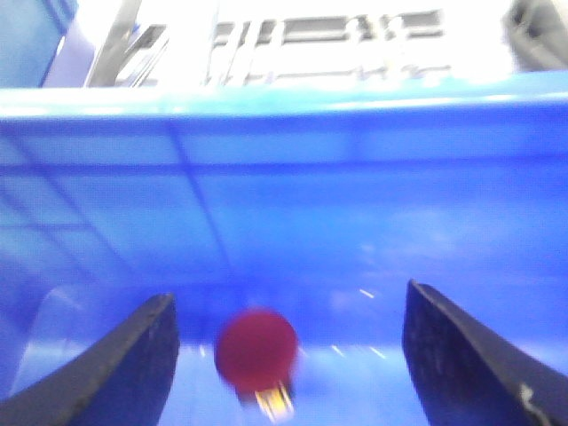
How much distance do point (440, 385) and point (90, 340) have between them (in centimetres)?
25.7

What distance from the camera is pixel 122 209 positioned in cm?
22.8

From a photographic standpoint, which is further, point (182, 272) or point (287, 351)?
point (182, 272)

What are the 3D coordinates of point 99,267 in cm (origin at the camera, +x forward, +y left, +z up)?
(28.4, 11.7, -4.2)

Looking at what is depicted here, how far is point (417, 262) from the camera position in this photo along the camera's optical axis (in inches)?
10.74

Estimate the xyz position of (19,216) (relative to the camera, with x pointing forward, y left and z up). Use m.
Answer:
(0.235, 0.140, -0.007)

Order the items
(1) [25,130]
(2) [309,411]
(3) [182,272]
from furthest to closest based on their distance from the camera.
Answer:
1. (3) [182,272]
2. (2) [309,411]
3. (1) [25,130]

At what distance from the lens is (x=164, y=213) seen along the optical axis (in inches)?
9.05

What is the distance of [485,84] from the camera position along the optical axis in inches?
6.67

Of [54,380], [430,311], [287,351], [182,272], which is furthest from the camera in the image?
[182,272]

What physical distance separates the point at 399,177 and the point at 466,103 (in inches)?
1.85

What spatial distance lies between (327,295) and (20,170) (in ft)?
0.631

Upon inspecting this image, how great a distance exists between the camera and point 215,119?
17.3cm

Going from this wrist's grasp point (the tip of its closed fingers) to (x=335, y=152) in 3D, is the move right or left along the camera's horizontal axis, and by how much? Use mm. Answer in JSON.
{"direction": "right", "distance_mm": 21}

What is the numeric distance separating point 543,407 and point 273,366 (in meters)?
0.149

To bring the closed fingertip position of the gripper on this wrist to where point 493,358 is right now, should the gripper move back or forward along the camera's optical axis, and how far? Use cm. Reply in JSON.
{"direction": "back", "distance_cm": 3.9}

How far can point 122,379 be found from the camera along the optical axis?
0.270 feet

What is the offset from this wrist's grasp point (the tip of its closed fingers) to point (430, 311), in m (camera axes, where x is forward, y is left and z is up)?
(-0.019, -0.030, 0.008)

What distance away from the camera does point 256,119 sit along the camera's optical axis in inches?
6.79

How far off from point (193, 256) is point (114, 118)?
0.115 meters

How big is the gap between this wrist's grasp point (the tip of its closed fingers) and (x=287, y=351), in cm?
9.3

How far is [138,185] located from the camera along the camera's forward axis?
0.210 m

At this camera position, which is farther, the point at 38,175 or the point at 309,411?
the point at 309,411

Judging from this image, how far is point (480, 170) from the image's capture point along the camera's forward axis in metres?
0.198

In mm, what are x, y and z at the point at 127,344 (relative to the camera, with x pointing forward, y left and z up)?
(87, 30, -28)

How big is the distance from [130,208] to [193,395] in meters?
0.128
